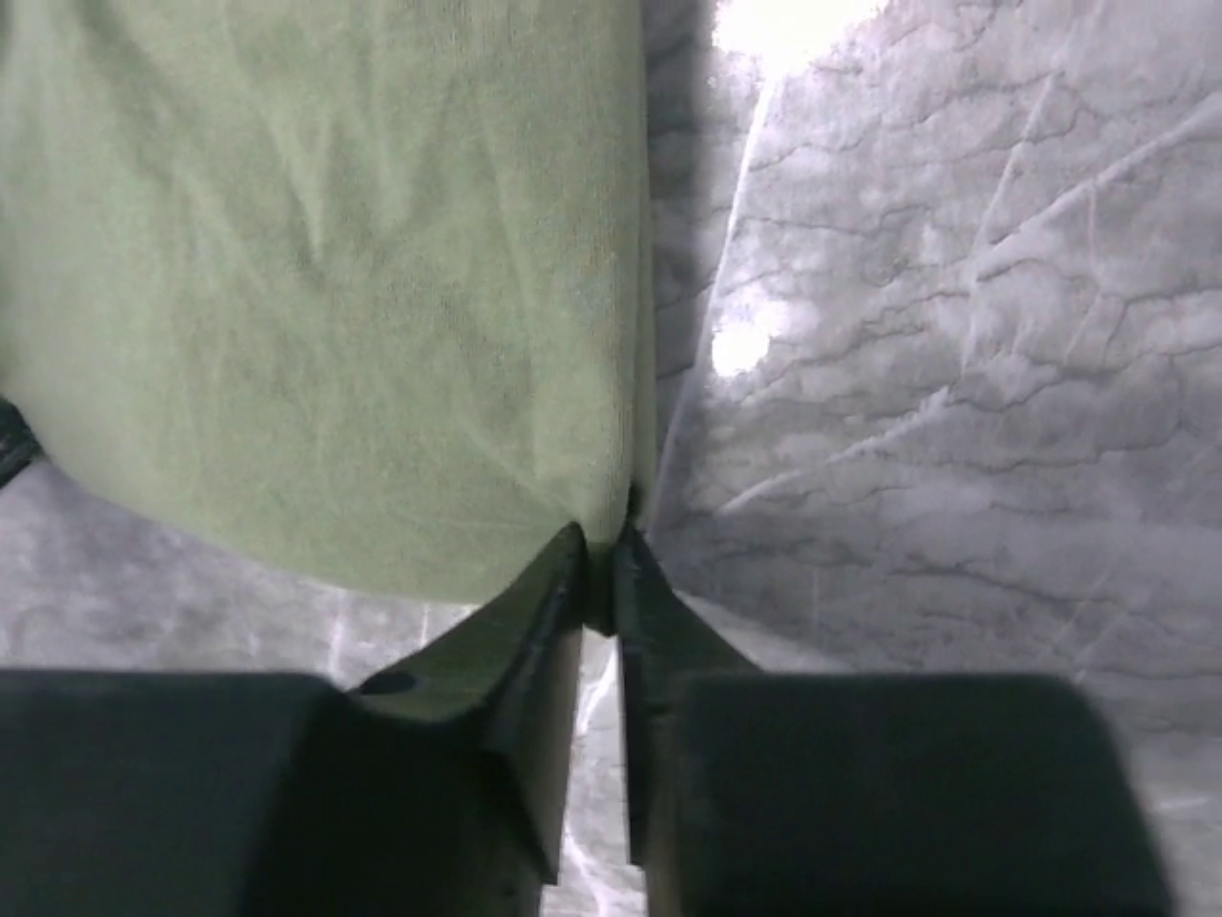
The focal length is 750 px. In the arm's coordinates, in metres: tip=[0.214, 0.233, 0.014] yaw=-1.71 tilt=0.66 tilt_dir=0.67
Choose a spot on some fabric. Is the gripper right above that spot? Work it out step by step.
Fabric: pixel (329, 316)
Going straight down, the gripper lands at: (599, 548)
Gap right in the picture ≈ -0.063 m
Gap up in the picture ≈ 0.040 m
Picture right, in the arm's axes = (cos(yaw), sin(yaw)) = (cos(-1.71), sin(-1.71)) = (-0.139, -0.990)
Picture up, in the arm's axes = (-sin(yaw), cos(yaw)) = (0.990, -0.139)
Move = gap right × picture right + gap up × picture up = -0.063 × (-0.139, -0.990) + 0.040 × (0.990, -0.139) = (0.048, 0.057) m
New position = tip + move = (0.214, 0.233) + (0.048, 0.057) = (0.262, 0.290) m
Length of the move = √(0.048² + 0.057²) = 0.075 m
Lined up (within 0.02 m)? 0.075 ≥ 0.02, so no
